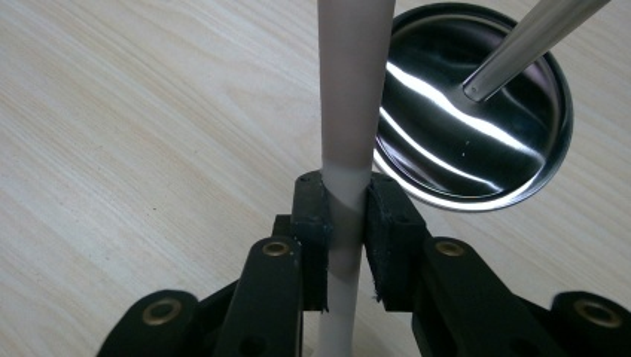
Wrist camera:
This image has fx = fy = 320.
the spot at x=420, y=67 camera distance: 0.214 meters
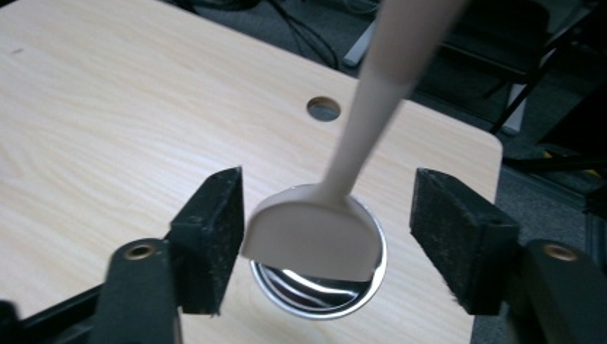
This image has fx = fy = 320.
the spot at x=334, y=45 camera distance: 1.586 meters
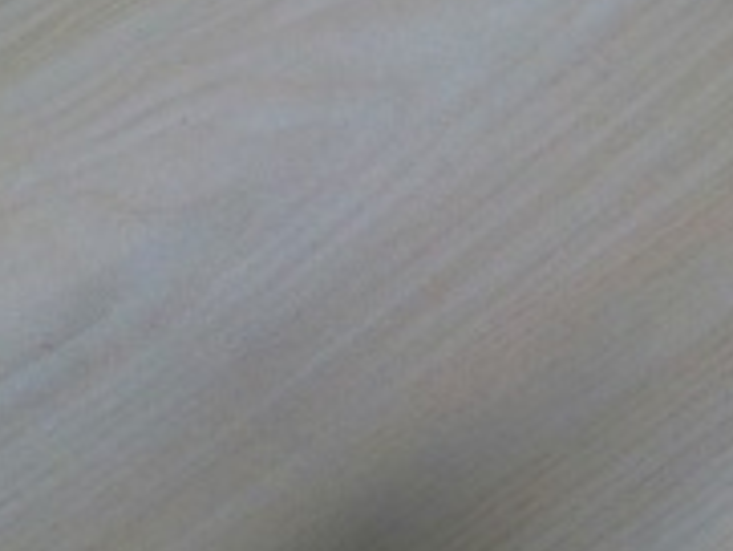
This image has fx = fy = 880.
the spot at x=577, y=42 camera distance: 0.177 meters
